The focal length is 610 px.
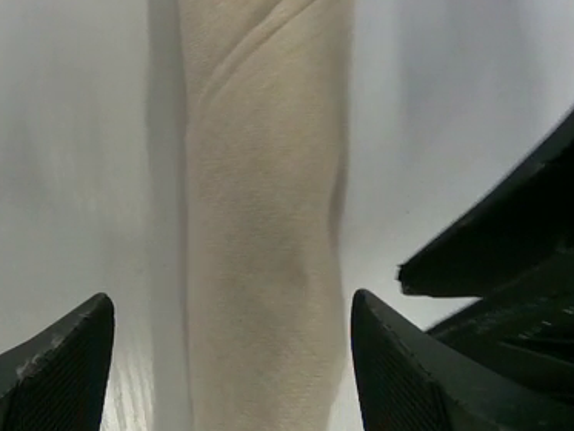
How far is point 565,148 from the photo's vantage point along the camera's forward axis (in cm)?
16.3

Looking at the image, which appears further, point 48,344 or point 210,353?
point 210,353

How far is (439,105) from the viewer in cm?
24.7

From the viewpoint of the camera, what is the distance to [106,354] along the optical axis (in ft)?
0.454

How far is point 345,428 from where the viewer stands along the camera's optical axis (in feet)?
0.749

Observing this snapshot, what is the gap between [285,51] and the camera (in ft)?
0.546

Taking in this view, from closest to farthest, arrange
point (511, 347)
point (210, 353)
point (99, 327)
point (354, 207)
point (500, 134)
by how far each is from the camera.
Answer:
1. point (99, 327)
2. point (511, 347)
3. point (210, 353)
4. point (354, 207)
5. point (500, 134)

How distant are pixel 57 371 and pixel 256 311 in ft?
0.250

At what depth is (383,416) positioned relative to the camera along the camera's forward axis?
11.9cm

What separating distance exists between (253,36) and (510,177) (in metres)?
0.083

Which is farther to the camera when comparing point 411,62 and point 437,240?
point 411,62

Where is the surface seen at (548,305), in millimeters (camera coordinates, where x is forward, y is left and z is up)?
(140, -58, -20)

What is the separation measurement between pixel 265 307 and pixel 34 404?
0.087m

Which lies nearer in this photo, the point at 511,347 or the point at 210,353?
the point at 511,347

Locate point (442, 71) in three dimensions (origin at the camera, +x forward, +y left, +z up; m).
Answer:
(0.247, -0.061, 0.057)

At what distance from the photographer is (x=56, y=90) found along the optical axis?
0.557 ft

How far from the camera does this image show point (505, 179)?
0.585 feet

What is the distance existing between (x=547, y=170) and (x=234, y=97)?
8.6cm

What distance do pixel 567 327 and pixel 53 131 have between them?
0.470 ft

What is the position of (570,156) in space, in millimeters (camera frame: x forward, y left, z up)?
(164, -73, 15)

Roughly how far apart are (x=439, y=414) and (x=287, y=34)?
0.113m

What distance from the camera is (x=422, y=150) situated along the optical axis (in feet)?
0.796

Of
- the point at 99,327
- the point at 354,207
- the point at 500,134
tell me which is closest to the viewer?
the point at 99,327
